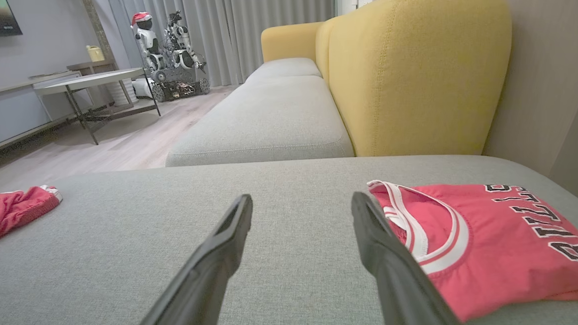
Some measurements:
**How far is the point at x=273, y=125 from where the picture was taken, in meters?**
0.78 metres

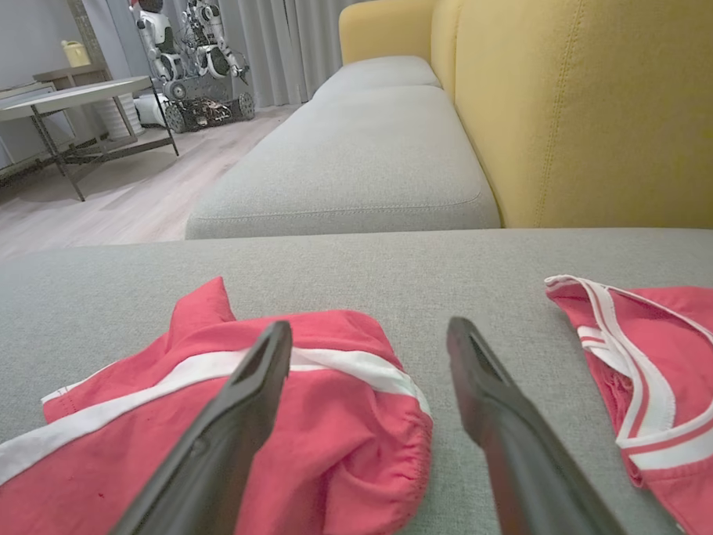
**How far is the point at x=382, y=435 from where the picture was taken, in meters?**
0.19 metres

